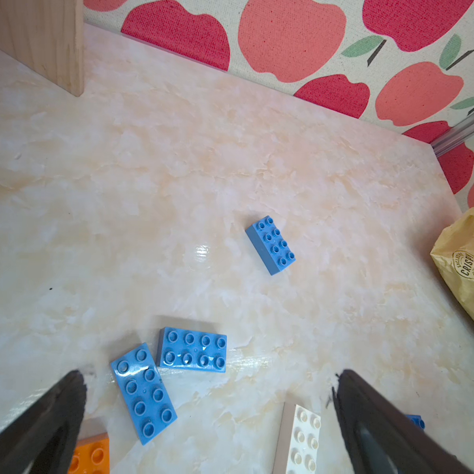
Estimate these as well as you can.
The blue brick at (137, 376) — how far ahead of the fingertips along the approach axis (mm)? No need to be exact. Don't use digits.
eighty-four millimetres

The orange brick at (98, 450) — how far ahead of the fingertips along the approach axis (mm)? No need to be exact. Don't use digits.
forty-three millimetres

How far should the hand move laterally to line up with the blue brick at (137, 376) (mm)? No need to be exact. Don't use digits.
sixty-three millimetres left

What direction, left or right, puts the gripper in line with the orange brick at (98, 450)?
left

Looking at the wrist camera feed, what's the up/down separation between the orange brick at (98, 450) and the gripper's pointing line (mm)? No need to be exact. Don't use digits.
one hundred thirty-one millimetres down

